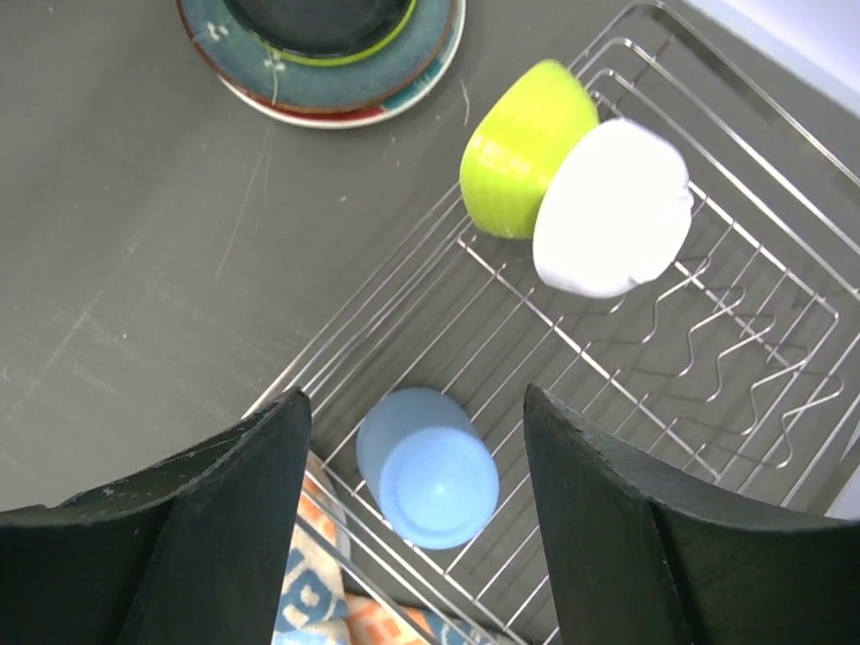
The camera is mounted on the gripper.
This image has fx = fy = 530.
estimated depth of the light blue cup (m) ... 0.258
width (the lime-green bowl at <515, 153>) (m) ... 0.050
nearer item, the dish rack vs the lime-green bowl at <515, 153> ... lime-green bowl
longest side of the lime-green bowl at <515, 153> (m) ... 0.104
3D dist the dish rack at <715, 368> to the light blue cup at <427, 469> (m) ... 0.302
